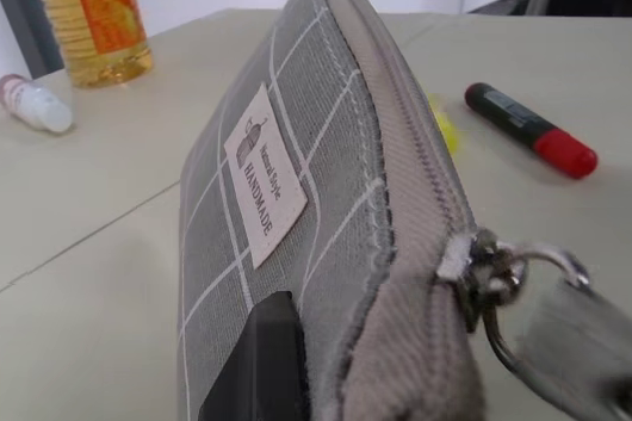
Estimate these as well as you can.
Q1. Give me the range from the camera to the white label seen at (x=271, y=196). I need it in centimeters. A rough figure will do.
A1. 13 centimeters

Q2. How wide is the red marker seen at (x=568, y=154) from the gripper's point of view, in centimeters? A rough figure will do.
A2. 2 centimeters

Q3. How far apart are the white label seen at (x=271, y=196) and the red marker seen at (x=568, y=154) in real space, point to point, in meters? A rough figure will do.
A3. 0.21 meters

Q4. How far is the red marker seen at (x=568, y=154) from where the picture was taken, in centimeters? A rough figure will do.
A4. 25 centimeters

